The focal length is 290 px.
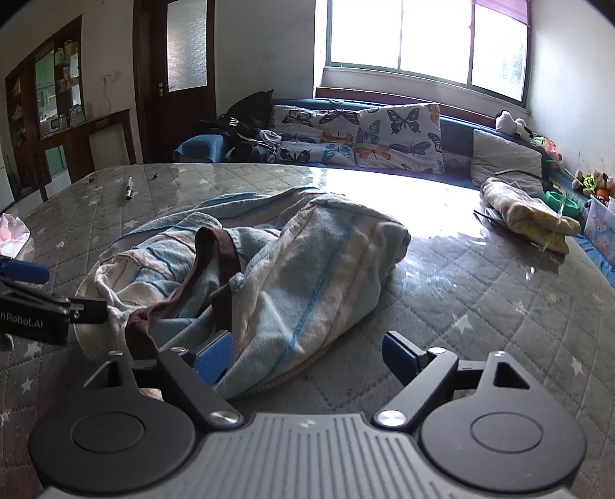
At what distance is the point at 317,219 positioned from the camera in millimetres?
262

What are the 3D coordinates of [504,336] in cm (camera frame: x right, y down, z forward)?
(18.0, 6.5, 21.0)

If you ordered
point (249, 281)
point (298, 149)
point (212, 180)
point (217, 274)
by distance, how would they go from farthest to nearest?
point (298, 149) → point (212, 180) → point (217, 274) → point (249, 281)

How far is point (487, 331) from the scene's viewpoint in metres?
0.217

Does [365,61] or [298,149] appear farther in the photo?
[365,61]

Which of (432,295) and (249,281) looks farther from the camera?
(432,295)

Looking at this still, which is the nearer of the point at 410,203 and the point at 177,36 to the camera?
the point at 410,203

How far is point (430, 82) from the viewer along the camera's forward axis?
6.588 ft

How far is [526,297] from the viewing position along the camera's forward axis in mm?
251

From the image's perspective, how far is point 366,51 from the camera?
6.836 ft

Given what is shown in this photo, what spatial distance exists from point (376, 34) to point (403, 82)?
1.905 feet

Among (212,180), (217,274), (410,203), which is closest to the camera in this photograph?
(217,274)

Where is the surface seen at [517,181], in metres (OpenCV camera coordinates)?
(1.390, -0.557, 1.458)

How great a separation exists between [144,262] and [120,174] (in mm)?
512

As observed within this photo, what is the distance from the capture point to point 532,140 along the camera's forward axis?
5.063 feet

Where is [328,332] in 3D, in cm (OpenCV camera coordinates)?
(1.5, 4.9, 20.1)

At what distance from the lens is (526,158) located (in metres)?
1.453

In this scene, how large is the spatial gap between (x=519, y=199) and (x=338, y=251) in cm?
35.7

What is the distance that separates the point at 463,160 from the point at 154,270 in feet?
6.607

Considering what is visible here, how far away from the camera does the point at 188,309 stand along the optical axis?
0.695 feet

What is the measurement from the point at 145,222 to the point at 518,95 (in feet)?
10.737

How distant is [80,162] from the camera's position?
7.287 ft

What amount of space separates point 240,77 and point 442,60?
1.868m
